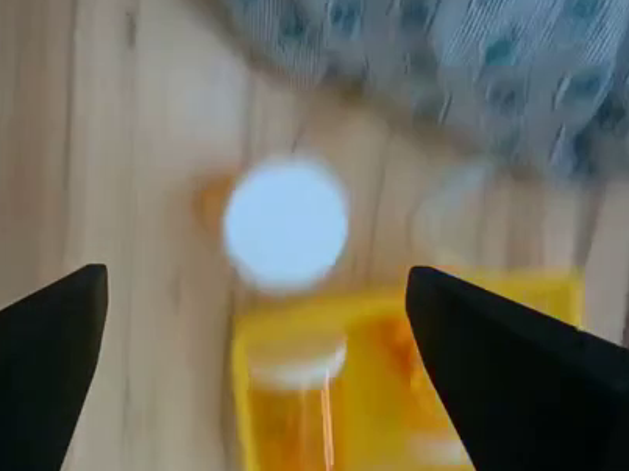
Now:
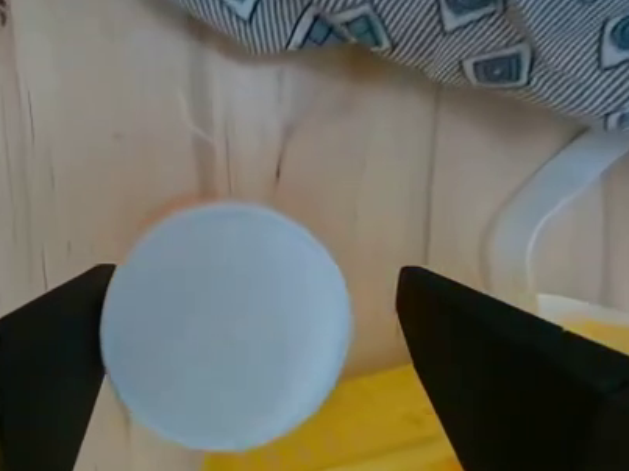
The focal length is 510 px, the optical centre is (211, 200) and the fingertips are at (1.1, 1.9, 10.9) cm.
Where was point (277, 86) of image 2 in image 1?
[296, 104]
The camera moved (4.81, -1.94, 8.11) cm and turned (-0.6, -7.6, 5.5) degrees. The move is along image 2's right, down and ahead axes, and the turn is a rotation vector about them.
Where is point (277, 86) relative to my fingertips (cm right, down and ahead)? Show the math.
Match in image 1: (296, 104)
Lens distortion: small
With the camera's turn undone = (296, 104) rotated by (0.6, 7.6, -5.5) degrees = (357, 84)
Shift in x = 357 - 277 = 80 px
Pixels from centre = 357 - 211 = 146 px
Depth = (focal length × move right - pixels from centre × move ahead) / shift = (510 × 4.81 - 146 × 8.11) / 80 = (2453.1 - 1184.06) / 80 = 1269.04 / 80 = 15.9 cm
Right of the camera = (x - centre x) × depth / focal length = (277 - 211) × 15.9 / 510 = 2.1 cm
Down from the camera = (y - centre y) × depth / focal length = (86 - 200) × 15.9 / 510 = -3.6 cm
Offset = (right, down, depth) - fingertips = (2.1, -3.6, 15.9) - (1.1, 1.9, 10.9) = (1.0, -5.5, 5.0) cm
Between the fingers? no
